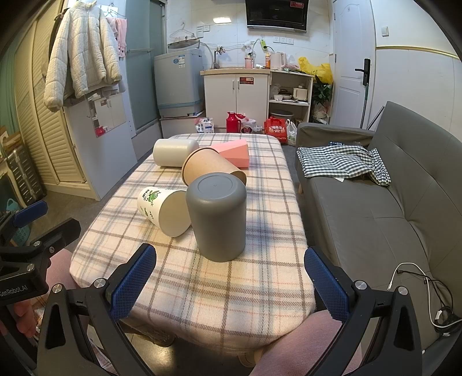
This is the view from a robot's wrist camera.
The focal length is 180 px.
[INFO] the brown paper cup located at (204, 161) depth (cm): 29.3
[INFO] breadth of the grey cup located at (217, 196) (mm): 63
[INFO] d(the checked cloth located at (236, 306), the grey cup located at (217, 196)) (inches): 5.1
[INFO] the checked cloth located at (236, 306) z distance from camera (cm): 17.9
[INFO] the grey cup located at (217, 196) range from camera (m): 0.179
